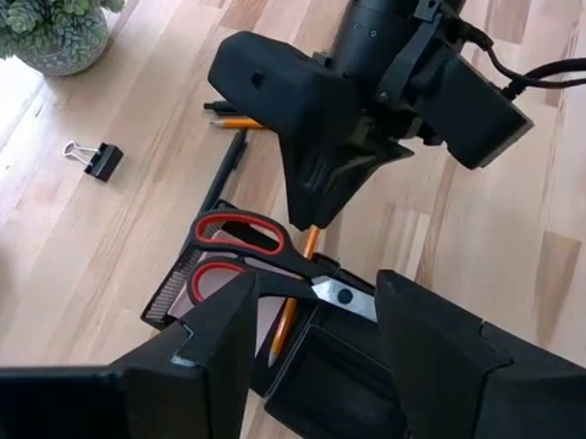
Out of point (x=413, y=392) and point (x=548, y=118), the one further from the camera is point (x=548, y=118).
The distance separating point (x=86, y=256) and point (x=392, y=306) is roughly 315 mm.
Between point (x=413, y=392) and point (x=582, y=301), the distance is 315 mm.
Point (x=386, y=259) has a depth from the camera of 330 mm.
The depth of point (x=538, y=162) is 357 mm.
